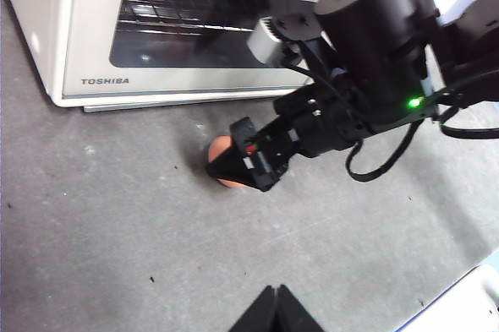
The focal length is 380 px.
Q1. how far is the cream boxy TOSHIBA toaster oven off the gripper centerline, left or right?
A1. 5.5 in to the left

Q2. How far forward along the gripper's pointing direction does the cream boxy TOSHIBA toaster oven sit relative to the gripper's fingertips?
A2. 9.1 in

